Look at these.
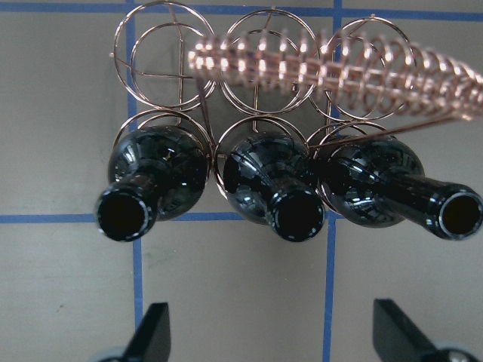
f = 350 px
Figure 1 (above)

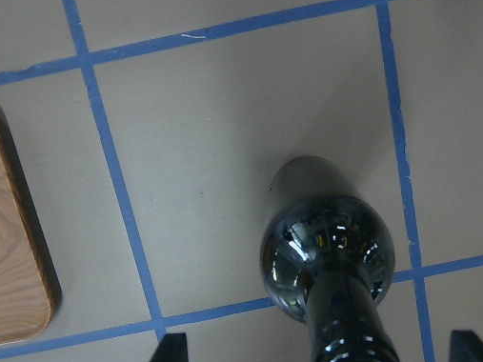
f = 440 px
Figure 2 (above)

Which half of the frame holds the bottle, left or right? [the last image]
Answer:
right
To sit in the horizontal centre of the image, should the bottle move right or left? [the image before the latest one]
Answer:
right
